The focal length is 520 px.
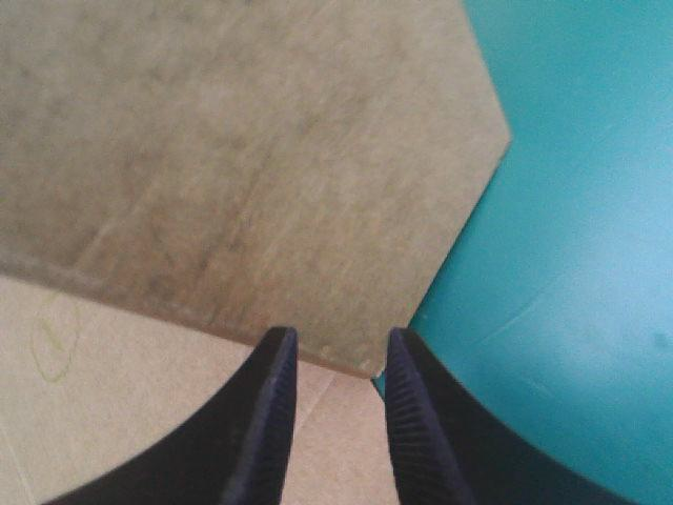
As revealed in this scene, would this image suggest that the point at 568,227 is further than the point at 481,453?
Yes

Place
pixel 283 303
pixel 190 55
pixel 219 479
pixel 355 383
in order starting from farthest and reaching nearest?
pixel 355 383, pixel 283 303, pixel 190 55, pixel 219 479

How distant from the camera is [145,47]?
87mm

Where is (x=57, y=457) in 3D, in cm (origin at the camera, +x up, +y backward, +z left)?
(-12.2, -27.9, 14.8)

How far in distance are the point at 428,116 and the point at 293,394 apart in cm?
8.2

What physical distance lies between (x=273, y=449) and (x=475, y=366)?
0.332 ft

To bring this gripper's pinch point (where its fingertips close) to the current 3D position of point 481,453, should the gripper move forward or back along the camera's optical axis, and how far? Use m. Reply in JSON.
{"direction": "back", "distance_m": 0.050}

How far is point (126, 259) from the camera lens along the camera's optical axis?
0.098m

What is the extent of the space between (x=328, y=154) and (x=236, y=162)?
0.085ft

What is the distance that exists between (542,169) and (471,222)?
0.096 feet

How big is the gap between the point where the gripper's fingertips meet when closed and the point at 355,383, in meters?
0.080

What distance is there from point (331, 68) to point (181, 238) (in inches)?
1.91

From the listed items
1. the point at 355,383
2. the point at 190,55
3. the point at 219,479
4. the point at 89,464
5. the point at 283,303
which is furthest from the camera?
the point at 89,464

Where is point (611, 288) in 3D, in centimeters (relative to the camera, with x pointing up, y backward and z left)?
(-1.8, -15.7, -8.3)

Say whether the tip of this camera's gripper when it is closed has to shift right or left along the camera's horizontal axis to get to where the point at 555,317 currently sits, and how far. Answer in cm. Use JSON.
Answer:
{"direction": "right", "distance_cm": 6.7}

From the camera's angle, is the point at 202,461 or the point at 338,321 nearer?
the point at 202,461

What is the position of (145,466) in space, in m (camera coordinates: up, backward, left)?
(-0.030, -0.066, 0.024)

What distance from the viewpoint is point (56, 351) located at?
301mm

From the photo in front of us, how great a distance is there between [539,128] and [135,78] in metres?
0.139

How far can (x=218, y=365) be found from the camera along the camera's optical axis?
235 millimetres

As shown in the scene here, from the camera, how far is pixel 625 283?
6.12 inches

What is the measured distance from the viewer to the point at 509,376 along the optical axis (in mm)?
167

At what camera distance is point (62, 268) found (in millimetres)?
90

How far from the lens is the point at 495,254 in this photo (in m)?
0.178

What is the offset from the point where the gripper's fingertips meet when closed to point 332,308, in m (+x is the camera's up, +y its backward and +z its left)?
(0.009, -0.026, 0.002)

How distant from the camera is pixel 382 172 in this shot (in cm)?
14.0

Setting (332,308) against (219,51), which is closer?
(219,51)
